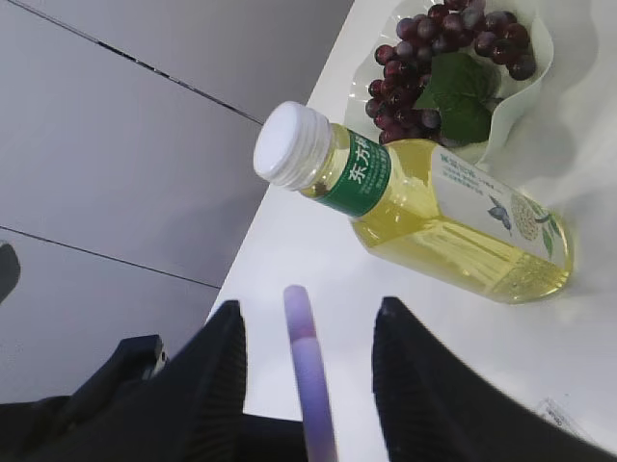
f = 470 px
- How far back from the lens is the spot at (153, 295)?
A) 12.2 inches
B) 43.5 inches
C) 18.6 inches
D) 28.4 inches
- B) 43.5 inches
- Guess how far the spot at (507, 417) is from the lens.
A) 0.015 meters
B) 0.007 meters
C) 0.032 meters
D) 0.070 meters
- D) 0.070 meters
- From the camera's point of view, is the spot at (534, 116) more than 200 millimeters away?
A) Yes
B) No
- A) Yes
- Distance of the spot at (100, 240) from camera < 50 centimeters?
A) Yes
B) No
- B) No
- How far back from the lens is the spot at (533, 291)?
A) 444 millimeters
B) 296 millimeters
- B) 296 millimeters
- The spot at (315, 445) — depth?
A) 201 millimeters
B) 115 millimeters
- B) 115 millimeters
